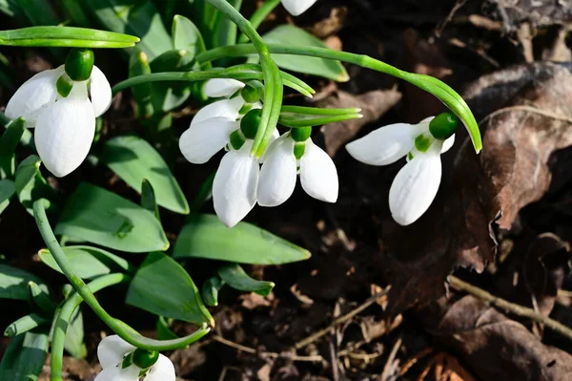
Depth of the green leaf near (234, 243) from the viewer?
The green leaf near (234, 243) has a depth from the camera of 34.3 cm.
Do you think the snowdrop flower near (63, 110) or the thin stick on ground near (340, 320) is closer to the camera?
Of the snowdrop flower near (63, 110) and the thin stick on ground near (340, 320), the lower depth value goes to the snowdrop flower.
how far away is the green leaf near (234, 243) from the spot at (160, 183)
The distance from the spot at (160, 183) to the green leaf near (234, 243) is 3.3 cm.
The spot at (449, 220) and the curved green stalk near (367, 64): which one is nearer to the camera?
Between the spot at (449, 220) and the curved green stalk near (367, 64), the lens is nearest to the curved green stalk near (367, 64).
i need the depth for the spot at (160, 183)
From where the picture was taken, the spot at (160, 183) is about 34.8 cm away.
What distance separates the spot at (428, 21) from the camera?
The camera is separated from the spot at (428, 21) by 45.1 cm.
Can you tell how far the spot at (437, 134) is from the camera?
Seen from the camera, the spot at (437, 134) lies at a depth of 29.7 cm.
